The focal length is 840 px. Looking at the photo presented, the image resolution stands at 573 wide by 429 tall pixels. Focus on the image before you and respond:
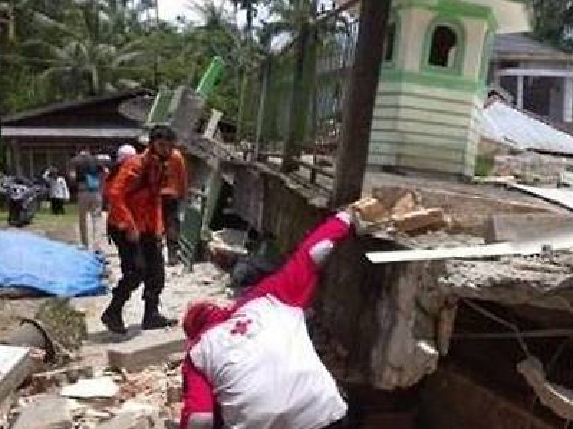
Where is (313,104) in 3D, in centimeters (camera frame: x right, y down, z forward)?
(22, -87, 659)

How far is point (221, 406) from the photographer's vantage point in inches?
154

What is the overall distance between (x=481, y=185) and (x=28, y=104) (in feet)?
96.7

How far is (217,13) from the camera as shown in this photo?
181 feet

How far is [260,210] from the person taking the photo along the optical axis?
28.5 feet

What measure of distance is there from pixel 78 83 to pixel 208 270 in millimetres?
26991

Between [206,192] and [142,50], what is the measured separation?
1083 inches

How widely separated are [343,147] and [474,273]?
4.31ft

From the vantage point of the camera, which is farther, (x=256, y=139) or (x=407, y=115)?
(x=256, y=139)

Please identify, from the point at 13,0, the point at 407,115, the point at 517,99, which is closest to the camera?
the point at 407,115

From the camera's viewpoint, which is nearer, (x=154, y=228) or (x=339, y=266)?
(x=339, y=266)

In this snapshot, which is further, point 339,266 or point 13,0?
point 13,0

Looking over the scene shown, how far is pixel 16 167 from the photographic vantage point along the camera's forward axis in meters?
28.9

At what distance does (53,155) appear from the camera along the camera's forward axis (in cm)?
2910

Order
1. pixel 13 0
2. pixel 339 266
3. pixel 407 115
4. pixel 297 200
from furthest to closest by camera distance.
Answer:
pixel 13 0
pixel 407 115
pixel 297 200
pixel 339 266

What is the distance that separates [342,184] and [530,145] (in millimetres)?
10648

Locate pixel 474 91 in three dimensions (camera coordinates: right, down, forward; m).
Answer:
(1.79, -1.18, 7.88)

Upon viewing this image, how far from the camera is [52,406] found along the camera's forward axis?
4.96 metres

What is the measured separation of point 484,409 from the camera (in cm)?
435

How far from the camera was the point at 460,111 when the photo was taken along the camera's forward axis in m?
7.78

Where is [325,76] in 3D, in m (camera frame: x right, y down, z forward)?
(0.29, -1.04, 6.30)

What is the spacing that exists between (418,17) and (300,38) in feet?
4.42

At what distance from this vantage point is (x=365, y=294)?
451 cm
